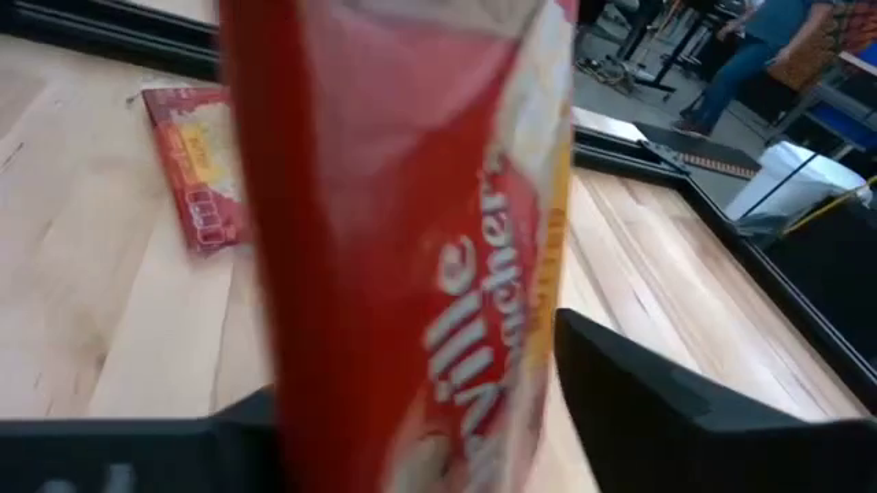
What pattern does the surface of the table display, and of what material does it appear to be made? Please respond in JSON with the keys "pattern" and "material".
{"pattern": "wood grain in planks", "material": "light-coloured wood"}
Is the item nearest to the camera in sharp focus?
No, the item nearest to the camera appears noticeably blurred.
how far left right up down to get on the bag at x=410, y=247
Left by 1.4 centimetres and up by 3.5 centimetres.
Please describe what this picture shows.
A red package is held up close to the camera between dark gripper fingers above a light wooden table, with another red packet lying on the table and a person partly visible in the background.
